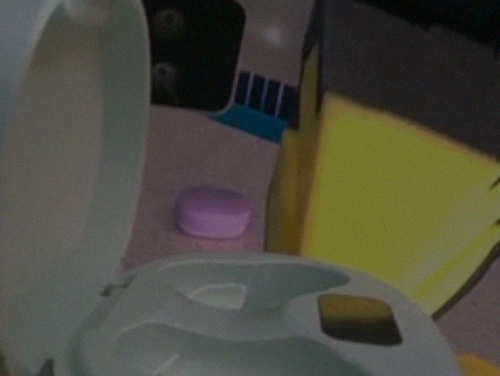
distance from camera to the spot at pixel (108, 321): 8.1 cm
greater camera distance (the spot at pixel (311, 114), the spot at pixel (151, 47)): The spot at pixel (151, 47)
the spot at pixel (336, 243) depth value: 13.3 cm
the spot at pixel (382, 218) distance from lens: 13.2 cm
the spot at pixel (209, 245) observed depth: 59.1 cm
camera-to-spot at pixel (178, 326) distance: 8.1 cm
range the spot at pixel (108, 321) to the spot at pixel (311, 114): 7.9 cm
